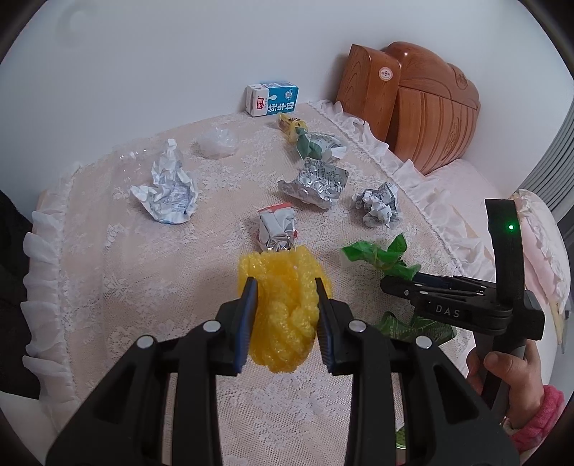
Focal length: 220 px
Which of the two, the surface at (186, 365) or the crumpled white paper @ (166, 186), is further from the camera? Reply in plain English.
In this photo, of the surface at (186, 365) and the crumpled white paper @ (166, 186), the more distant one is the crumpled white paper @ (166, 186).

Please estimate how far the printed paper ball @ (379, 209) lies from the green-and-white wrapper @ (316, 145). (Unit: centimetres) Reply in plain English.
The actual distance between the printed paper ball @ (379, 209) and the green-and-white wrapper @ (316, 145) is close to 14.7 cm.

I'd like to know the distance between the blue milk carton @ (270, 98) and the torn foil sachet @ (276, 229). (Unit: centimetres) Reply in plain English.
The torn foil sachet @ (276, 229) lies at a distance from the blue milk carton @ (270, 98) of about 31.0 cm.

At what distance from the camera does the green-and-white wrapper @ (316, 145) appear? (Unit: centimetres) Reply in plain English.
Seen from the camera, the green-and-white wrapper @ (316, 145) lies at a depth of 32.4 cm.

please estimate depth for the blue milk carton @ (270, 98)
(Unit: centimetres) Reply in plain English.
The depth at the blue milk carton @ (270, 98) is 38.5 cm.

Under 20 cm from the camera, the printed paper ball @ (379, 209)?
No.

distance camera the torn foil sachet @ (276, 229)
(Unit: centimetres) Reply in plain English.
The torn foil sachet @ (276, 229) sits 22.7 cm from the camera.

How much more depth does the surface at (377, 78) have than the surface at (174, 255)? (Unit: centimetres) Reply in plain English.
Relative to the camera, the surface at (377, 78) is deeper than the surface at (174, 255) by 15.2 cm.

